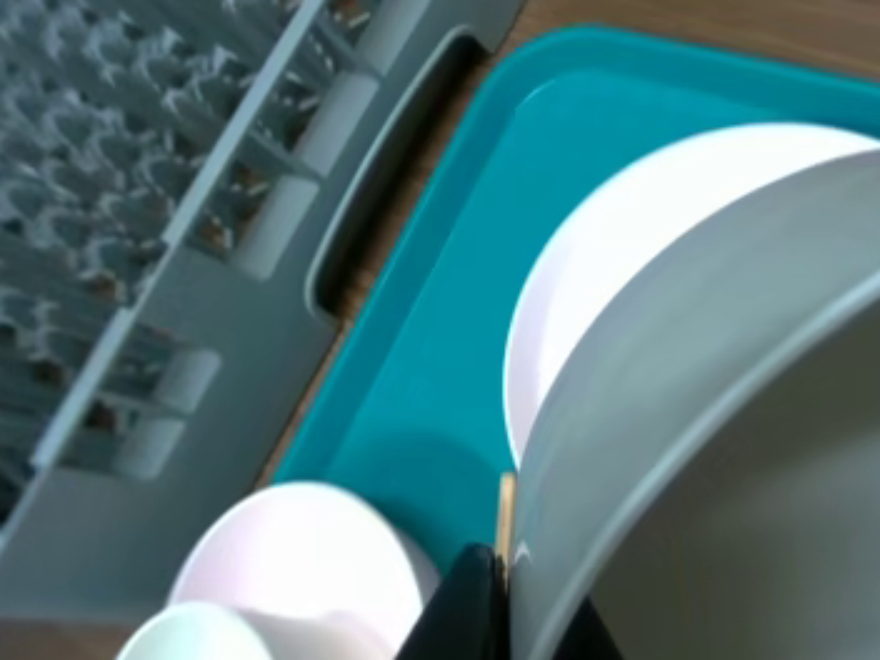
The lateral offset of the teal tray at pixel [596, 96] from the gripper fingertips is 39 millimetres to the right.
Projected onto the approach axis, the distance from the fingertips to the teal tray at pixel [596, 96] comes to 308 millimetres.
